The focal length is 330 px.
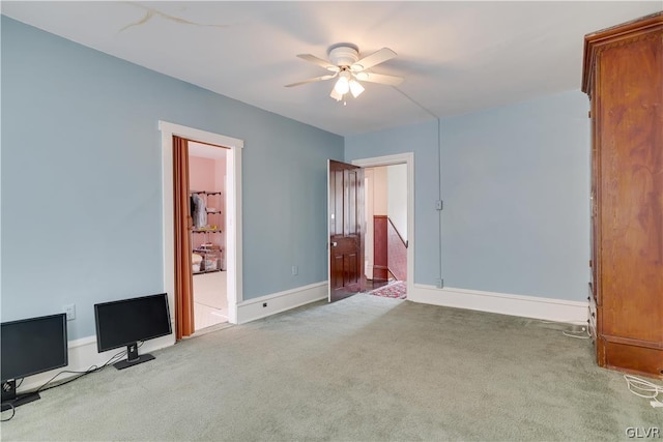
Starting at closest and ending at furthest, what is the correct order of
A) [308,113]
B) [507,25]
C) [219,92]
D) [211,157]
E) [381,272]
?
[507,25] → [219,92] → [308,113] → [381,272] → [211,157]

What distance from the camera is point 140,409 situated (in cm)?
209

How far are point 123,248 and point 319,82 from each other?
240cm

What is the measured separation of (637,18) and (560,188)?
6.15 ft

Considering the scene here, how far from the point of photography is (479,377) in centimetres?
247

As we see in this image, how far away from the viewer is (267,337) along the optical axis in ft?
10.9

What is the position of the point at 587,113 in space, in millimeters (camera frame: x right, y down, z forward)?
(2778, -1167, 3596)

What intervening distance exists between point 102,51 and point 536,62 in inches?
147

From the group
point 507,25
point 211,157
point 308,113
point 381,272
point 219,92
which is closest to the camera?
point 507,25

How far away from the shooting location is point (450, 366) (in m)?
2.65

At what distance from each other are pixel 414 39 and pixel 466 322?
9.82 feet

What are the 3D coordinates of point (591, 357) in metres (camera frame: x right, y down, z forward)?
(2.17, 1.14, 2.77)

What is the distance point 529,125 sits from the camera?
3.98 metres

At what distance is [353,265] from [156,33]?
3.89 metres

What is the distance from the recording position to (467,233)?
444cm

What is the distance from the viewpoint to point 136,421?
1.96 m

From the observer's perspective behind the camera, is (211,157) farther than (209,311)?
Yes

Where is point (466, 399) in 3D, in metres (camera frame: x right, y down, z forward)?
(0.89, 1.17, 2.17)

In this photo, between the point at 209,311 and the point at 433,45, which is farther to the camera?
the point at 209,311

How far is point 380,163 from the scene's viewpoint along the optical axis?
17.2 ft

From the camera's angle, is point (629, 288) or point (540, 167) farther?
point (540, 167)

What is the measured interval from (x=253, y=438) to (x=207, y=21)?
2672mm

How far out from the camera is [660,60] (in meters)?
2.38
